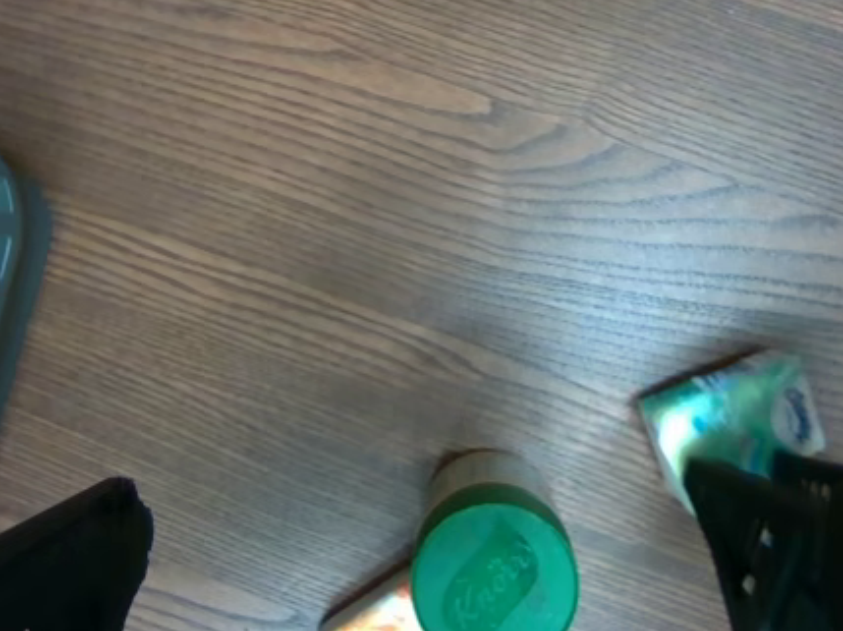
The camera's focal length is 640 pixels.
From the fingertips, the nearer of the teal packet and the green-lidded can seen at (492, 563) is the green-lidded can.
